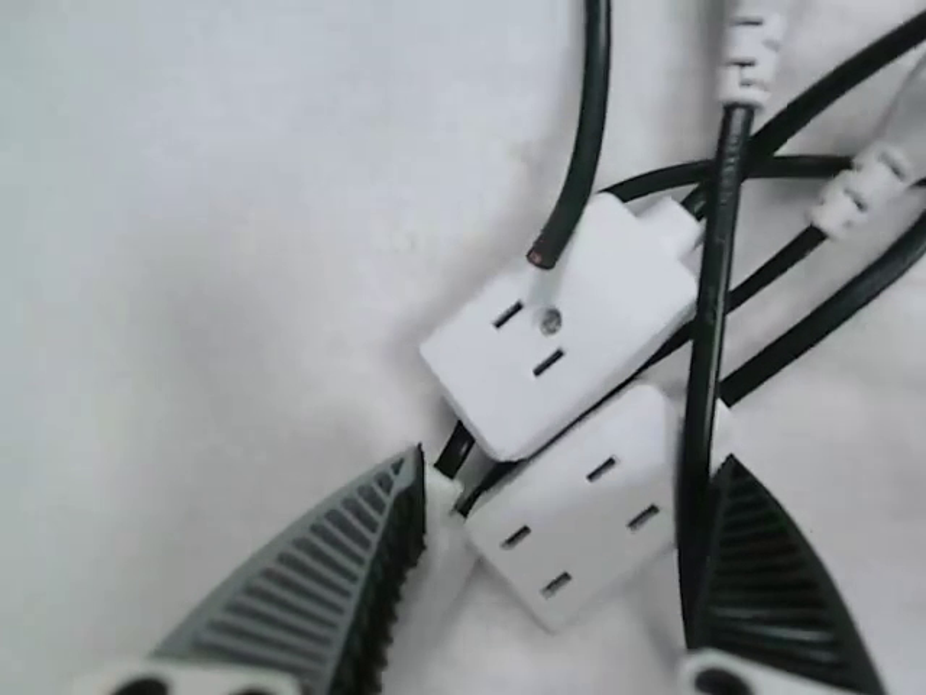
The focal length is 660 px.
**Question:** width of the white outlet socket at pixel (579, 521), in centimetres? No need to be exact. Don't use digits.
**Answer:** Three centimetres.

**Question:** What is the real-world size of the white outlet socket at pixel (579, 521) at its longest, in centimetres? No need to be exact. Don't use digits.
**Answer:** Five centimetres.

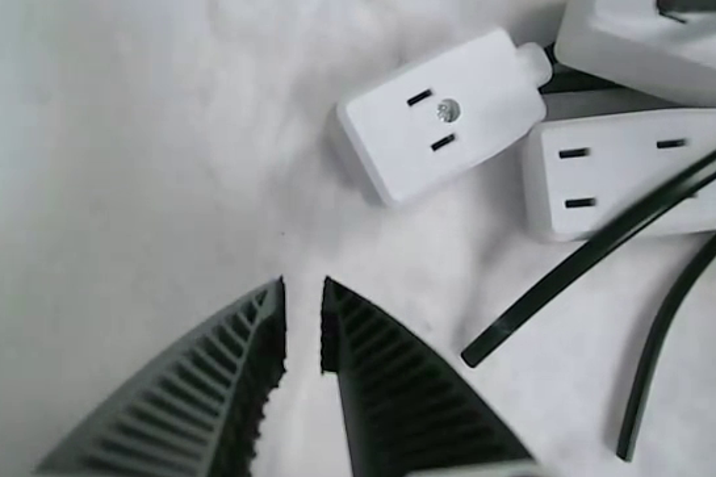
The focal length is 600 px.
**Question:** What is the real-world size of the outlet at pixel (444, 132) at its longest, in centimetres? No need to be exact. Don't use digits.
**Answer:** Four centimetres.

